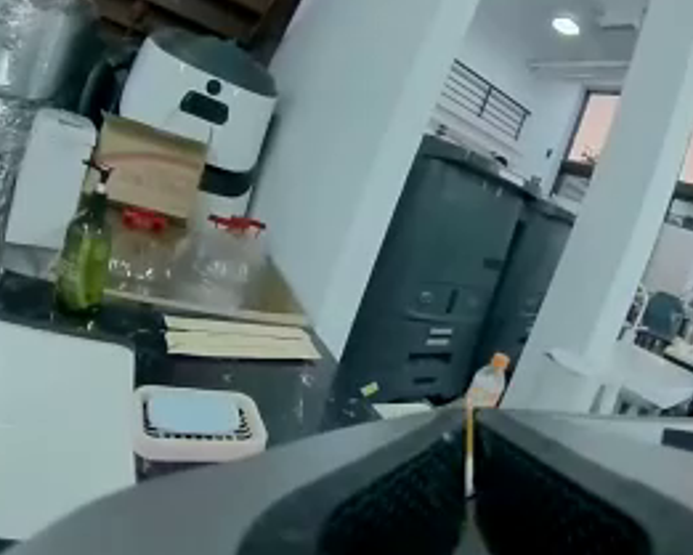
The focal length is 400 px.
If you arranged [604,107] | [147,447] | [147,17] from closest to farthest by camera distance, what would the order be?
[147,447], [147,17], [604,107]

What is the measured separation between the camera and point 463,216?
120.6 cm

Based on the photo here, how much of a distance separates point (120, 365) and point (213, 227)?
2.694 ft

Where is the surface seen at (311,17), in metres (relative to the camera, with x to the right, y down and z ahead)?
(-0.236, -1.272, 1.789)

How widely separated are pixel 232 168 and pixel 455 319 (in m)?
0.94

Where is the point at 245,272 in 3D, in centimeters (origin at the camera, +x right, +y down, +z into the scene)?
(-29.2, -1.3, 120.3)

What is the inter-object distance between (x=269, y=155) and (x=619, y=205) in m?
1.40

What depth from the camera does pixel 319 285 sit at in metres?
1.01

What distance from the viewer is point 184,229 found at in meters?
1.19

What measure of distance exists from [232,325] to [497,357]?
47.4 cm

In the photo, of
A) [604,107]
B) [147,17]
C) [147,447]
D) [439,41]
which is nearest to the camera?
[147,447]

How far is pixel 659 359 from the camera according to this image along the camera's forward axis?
1539 mm

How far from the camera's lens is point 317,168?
1181 millimetres

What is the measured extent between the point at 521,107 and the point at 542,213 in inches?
181.88

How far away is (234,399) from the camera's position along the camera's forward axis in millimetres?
434

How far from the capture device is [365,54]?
3.543 feet

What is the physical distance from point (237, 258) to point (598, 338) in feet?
3.88

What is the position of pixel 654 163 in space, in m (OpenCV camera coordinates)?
(0.978, -0.354, 0.997)

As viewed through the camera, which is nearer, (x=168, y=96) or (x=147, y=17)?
(x=168, y=96)

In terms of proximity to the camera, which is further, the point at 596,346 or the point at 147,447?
the point at 596,346

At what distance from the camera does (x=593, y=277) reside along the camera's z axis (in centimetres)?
116.9

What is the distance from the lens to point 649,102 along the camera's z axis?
101.8 cm

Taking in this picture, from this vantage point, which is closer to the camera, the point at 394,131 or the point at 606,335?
the point at 394,131
